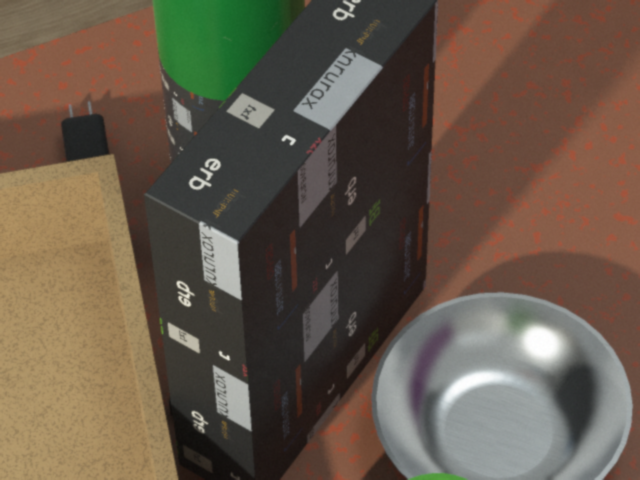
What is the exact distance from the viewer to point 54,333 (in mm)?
1420

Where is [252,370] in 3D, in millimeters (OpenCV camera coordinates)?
(-36, 70, 1230)

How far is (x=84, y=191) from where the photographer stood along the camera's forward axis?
55.67 inches

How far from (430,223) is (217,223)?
35.7cm

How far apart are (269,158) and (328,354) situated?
208 millimetres

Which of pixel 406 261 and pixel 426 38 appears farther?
pixel 406 261

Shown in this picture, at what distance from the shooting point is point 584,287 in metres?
1.438

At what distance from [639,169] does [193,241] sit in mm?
438

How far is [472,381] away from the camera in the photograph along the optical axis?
1394 mm

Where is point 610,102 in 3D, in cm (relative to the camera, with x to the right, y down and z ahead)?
(19.3, -9.1, 152.2)

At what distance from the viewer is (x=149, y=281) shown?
1445 mm

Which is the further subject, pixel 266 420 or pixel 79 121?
pixel 79 121

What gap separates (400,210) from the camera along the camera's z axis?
4.343 feet

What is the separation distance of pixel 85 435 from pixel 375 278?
20.1 centimetres

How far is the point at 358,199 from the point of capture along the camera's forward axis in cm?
125.1

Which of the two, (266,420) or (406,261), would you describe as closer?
(266,420)

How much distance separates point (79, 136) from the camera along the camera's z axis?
148.8 cm
